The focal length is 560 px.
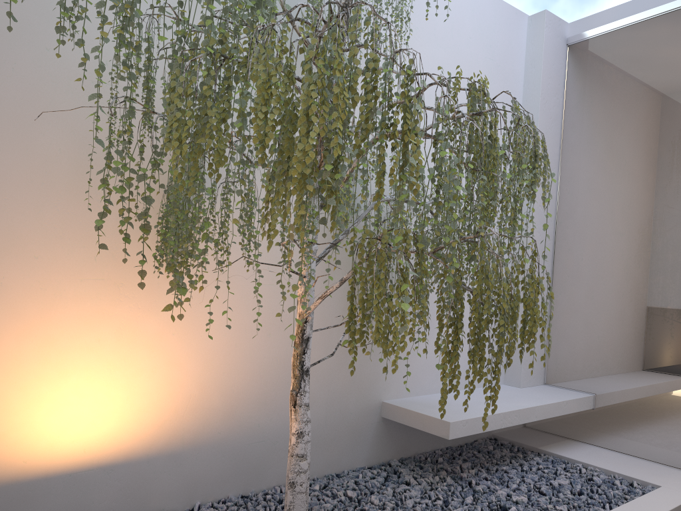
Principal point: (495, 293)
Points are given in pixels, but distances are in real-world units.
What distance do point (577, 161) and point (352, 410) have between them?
2.52 meters

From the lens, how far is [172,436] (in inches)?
110

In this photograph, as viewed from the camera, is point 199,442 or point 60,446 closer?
point 60,446

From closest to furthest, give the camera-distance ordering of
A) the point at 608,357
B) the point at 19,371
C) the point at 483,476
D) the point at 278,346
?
the point at 19,371, the point at 278,346, the point at 483,476, the point at 608,357

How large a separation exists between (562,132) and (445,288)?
9.16 feet

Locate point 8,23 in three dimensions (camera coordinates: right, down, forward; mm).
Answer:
(-2013, -1097, 2275)

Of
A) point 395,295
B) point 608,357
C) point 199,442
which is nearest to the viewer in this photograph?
point 395,295

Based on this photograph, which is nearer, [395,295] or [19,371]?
[395,295]

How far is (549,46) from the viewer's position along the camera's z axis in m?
4.41

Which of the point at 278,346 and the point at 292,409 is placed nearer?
the point at 292,409

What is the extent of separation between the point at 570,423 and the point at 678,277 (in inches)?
56.1

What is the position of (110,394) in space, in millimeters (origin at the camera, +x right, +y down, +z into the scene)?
(-1791, 469, 2599)

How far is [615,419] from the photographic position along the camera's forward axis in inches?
162

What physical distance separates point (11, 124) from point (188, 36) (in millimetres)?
905

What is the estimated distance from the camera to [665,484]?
136 inches

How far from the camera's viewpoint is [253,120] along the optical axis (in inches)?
65.3

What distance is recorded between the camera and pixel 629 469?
373 cm

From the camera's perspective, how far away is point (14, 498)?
2.37 metres

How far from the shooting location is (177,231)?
2.32 m

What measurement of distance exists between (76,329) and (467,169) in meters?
1.89

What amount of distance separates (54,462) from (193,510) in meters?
0.68

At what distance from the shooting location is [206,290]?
9.43ft

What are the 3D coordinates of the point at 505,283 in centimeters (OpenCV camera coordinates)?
(3, -4, 213)
